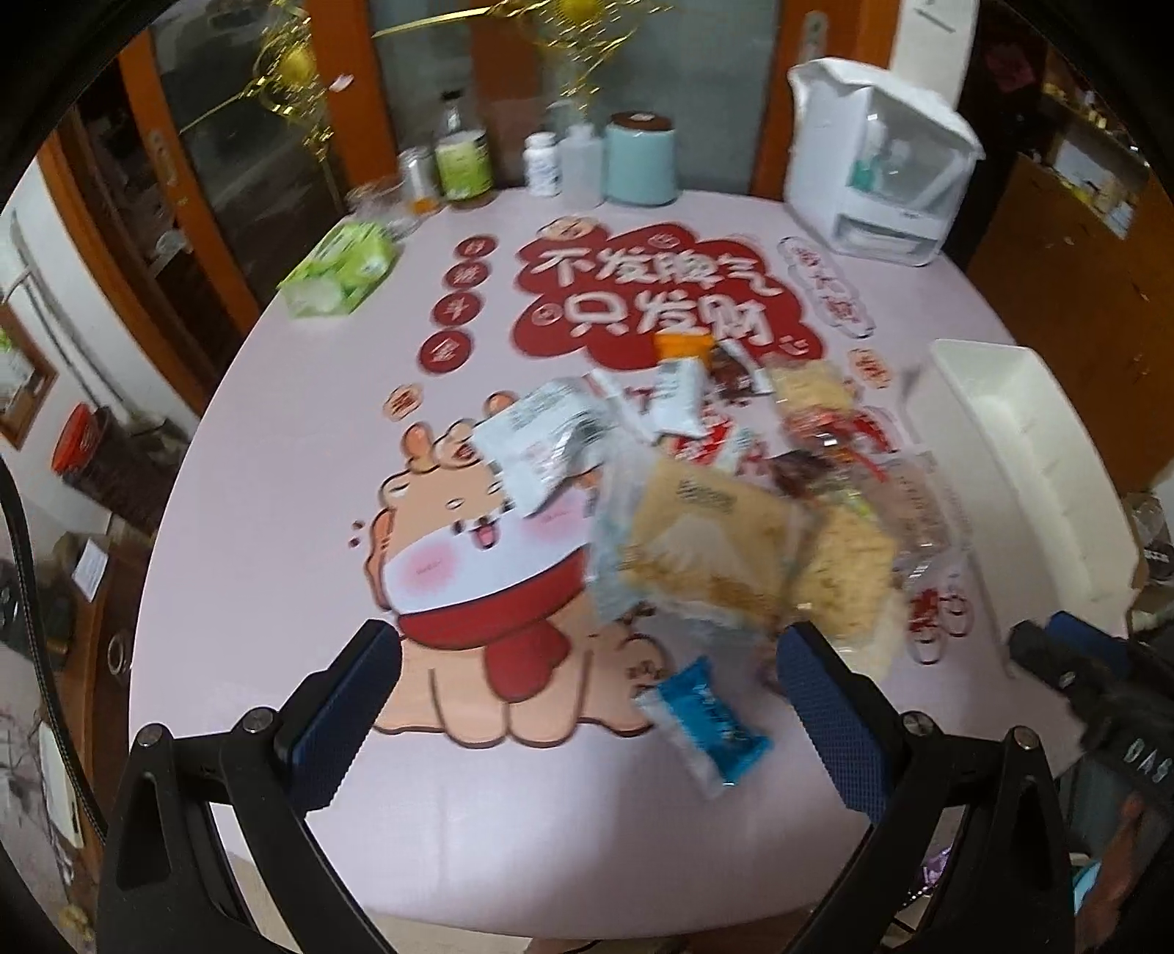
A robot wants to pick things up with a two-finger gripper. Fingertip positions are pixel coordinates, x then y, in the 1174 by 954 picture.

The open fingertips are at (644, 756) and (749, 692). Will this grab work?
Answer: Yes

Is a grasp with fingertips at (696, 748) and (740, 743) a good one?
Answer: No

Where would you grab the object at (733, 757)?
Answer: [[651, 676], [746, 774]]

